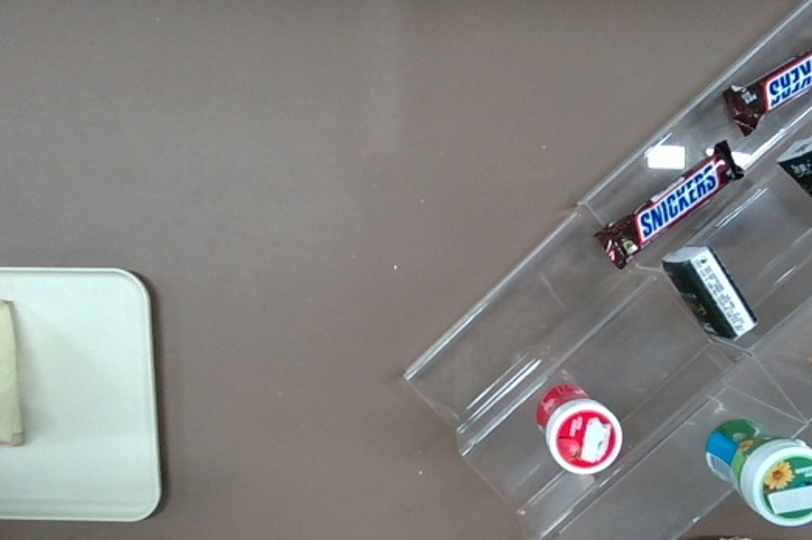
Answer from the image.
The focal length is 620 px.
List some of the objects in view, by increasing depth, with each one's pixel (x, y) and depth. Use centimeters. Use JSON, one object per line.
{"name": "white red-lidded cup", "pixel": [582, 436], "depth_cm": 40.2}
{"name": "black small box", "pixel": [697, 273], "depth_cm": 42.9}
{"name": "chocolate candy bar", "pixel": [623, 238], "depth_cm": 50.4}

